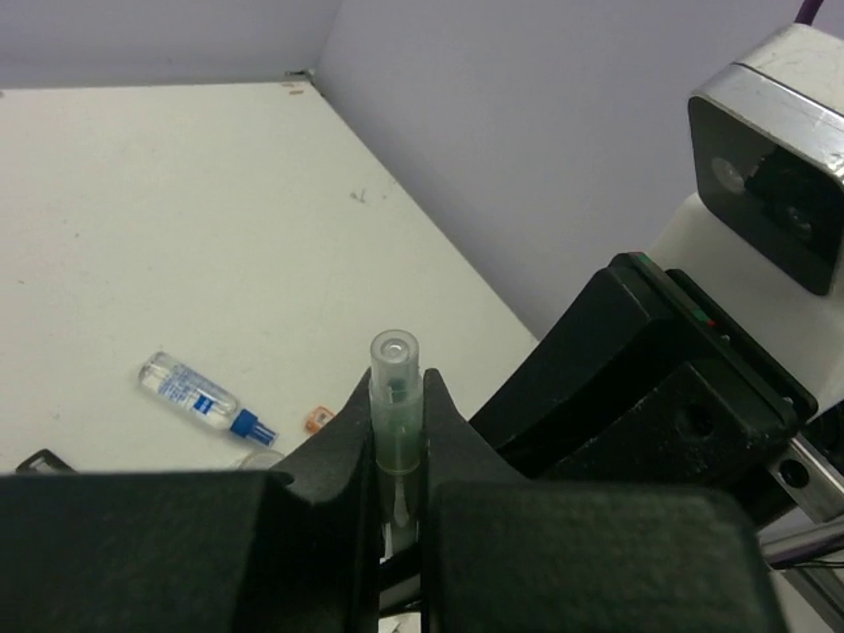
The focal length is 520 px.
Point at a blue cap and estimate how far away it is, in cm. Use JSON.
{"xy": [247, 427], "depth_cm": 45.9}
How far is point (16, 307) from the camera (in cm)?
44.3
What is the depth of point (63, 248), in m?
0.494
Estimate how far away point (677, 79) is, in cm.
59.1
